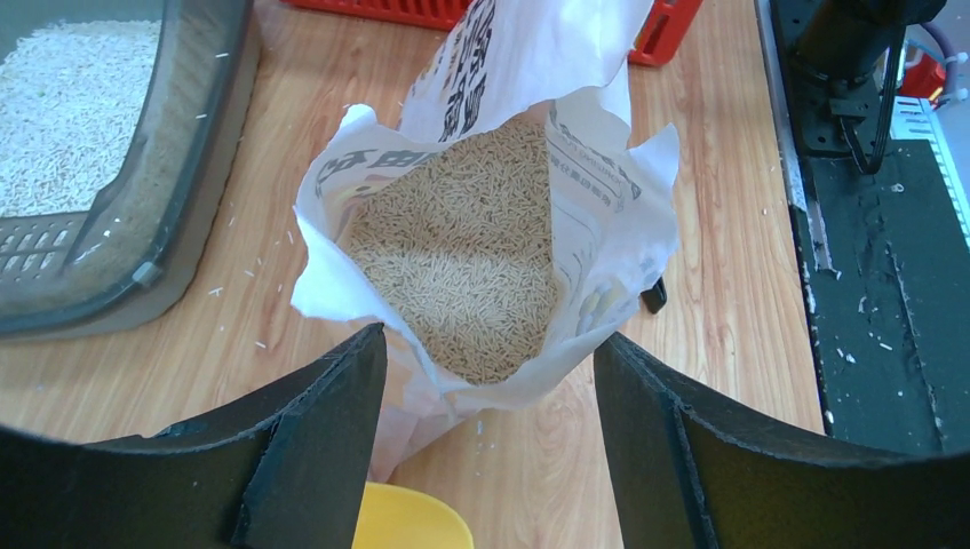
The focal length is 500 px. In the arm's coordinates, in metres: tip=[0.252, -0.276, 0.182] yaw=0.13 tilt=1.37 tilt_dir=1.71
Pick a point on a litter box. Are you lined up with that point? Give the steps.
Litter box: pixel (109, 200)
Where the gripper would land if lowered straight down: (509, 437)
Offset right in the image ≈ -0.228 m
Offset up in the image ≈ 0.117 m
Image right, in the arm's axes = (cos(yaw), sin(yaw)) = (cos(0.13), sin(0.13)) = (0.992, 0.130)
Image up, in the arm's axes = (-sin(yaw), cos(yaw)) = (-0.130, 0.992)
Move = offset right × image right + offset up × image up = -0.228 × (0.992, 0.130) + 0.117 × (-0.130, 0.992) = (-0.241, 0.086) m
New position = tip + move = (0.252, -0.276) + (-0.241, 0.086) = (0.011, -0.190) m
Length of the move = √((-0.241)² + 0.086²) = 0.256 m
Lined up (within 0.02 m)? 0.256 ≥ 0.02, so no
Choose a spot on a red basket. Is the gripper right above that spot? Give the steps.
Red basket: pixel (665, 31)
Where the gripper would land if lowered straight down: (509, 437)
Offset right in the image ≈ 0.130 m
Offset up in the image ≈ 0.305 m
Image right, in the arm's axes = (cos(yaw), sin(yaw)) = (cos(0.13), sin(0.13)) = (0.992, 0.130)
Image up, in the arm's axes = (-sin(yaw), cos(yaw)) = (-0.130, 0.992)
Move = offset right × image right + offset up × image up = 0.130 × (0.992, 0.130) + 0.305 × (-0.130, 0.992) = (0.089, 0.319) m
New position = tip + move = (0.252, -0.276) + (0.089, 0.319) = (0.341, 0.043) m
Length of the move = √(0.089² + 0.319²) = 0.331 m
Lined up (within 0.02 m)? 0.331 ≥ 0.02, so no
